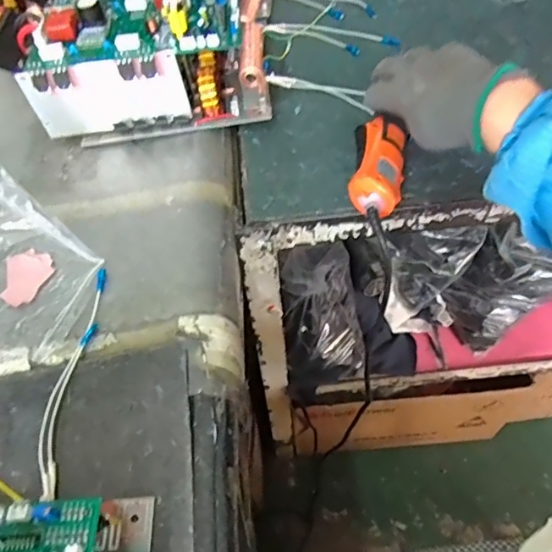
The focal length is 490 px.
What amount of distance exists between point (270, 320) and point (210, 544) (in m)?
0.323

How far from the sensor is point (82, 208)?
0.528 metres

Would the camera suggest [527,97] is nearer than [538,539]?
No

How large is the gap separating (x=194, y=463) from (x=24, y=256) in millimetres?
288

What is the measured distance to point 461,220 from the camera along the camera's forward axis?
51.1 centimetres

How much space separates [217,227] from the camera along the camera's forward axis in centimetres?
50.2

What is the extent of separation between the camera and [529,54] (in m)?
0.663

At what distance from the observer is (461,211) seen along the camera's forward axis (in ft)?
1.639

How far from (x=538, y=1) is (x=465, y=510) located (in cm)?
93.3

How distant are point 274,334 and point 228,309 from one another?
0.725ft

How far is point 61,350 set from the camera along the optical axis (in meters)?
0.421

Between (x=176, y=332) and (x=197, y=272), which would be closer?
(x=176, y=332)

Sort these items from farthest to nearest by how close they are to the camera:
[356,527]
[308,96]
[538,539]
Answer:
[356,527] > [308,96] > [538,539]

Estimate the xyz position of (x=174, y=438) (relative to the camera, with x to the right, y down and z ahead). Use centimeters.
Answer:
(-7.5, 12.1, 36.1)

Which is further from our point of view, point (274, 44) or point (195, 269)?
point (274, 44)

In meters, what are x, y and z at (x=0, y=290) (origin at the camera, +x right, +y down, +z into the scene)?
(-0.265, 0.015, 0.472)

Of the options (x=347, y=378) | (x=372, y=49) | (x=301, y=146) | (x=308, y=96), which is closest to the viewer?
(x=301, y=146)

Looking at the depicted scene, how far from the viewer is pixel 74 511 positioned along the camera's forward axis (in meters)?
0.255

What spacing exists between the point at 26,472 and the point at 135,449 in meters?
0.082

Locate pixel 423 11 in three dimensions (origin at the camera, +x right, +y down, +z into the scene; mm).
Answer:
(223, -398, 754)

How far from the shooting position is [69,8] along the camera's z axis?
0.536m

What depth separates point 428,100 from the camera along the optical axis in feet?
1.369

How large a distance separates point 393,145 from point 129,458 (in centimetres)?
37.4
